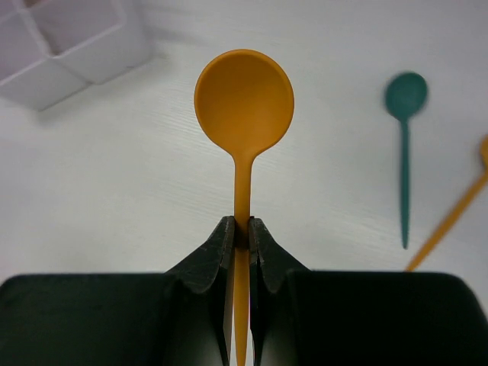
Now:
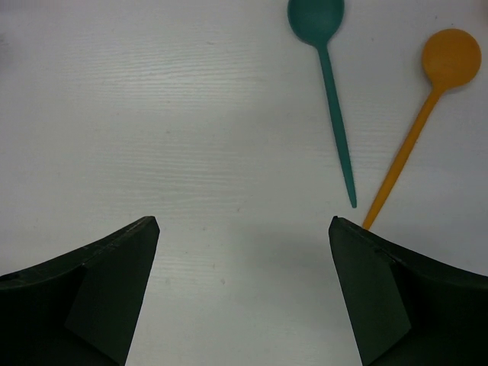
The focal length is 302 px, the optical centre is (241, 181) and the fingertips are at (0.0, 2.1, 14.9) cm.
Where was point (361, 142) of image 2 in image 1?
[419, 201]
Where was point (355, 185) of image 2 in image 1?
[409, 231]
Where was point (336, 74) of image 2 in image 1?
[411, 143]
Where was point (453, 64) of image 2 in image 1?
out of view
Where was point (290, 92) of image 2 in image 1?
[372, 147]
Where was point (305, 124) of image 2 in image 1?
[378, 174]
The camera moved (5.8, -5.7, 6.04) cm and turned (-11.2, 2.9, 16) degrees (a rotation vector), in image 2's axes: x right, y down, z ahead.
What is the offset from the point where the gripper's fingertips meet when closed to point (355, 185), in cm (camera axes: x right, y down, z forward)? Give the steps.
In image 1: (409, 231)
Lens distortion: small
With the camera's turn undone = (409, 231) rotated by (11.2, -2.9, -16) degrees = (389, 127)
Shift in y = 127 − 185 = -58 px
Pixels from centre = 127 − 181 = -54 px
Depth = (focal length × move down − pixels from centre × move ahead) ÷ shift = (302 × (-5.7) − (-54) × 6.04) ÷ (-58) = (-1721.4 − (-326.16)) ÷ (-58) = -1395.24 ÷ (-58) = 24.1 cm
Right of the camera = (x − centre x) × depth ÷ focal length = (355 − 241) × 24.1 ÷ 302 = 9.1 cm
Down from the camera = (y − centre y) × depth ÷ focal length = (185 − 181) × 24.1 ÷ 302 = 0.3 cm
Offset = (right, down, depth) − fingertips = (9.1, 0.3, 24.1) − (0.0, 2.1, 14.9) = (9.1, -1.8, 9.2) cm
Between the fingers? no
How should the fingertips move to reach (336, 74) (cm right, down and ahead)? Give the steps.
In image 1: (411, 143)
Lens distortion: small
With the camera's turn undone = (411, 143) rotated by (11.2, -2.9, -16) degrees = (375, 37)
Shift in x = 375 − 336 = 39 px
Pixels from centre = 375 − 241 = 134 px
Depth = (focal length × move right − pixels from centre × move ahead) ÷ shift = (302 × 5.8 − 134 × 6.04) ÷ 39 = (1751.6 − 809.36) ÷ 39 = 942.24 ÷ 39 = 24.2 cm
Right of the camera ≈ 7.7 cm
Down from the camera ≈ -8.7 cm
Offset = (right, down, depth) − fingertips = (7.7, -8.7, 24.2) − (0.0, 2.1, 14.9) = (7.7, -10.8, 9.3) cm
Between the fingers? no
